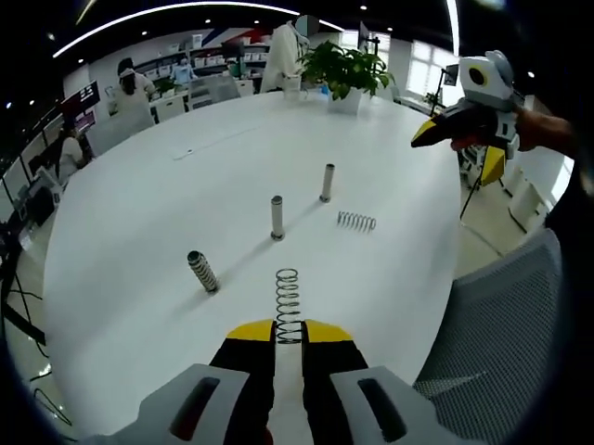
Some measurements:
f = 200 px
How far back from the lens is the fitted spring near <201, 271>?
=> 16 cm
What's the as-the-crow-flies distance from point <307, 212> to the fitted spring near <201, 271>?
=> 16 cm
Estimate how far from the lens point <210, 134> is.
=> 50 cm
